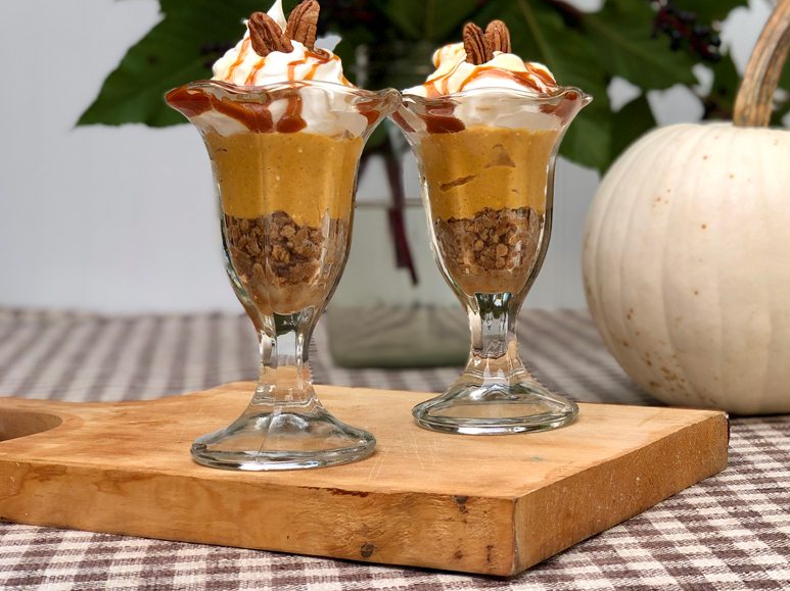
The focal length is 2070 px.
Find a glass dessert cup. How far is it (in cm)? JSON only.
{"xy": [283, 248], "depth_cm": 91.2}
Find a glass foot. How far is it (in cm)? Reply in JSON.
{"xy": [283, 439], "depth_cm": 92.4}
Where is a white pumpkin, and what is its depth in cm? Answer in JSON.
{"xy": [748, 265], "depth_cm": 113.2}
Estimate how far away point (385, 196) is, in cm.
130.6
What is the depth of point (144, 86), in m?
1.273
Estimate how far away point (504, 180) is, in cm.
98.1
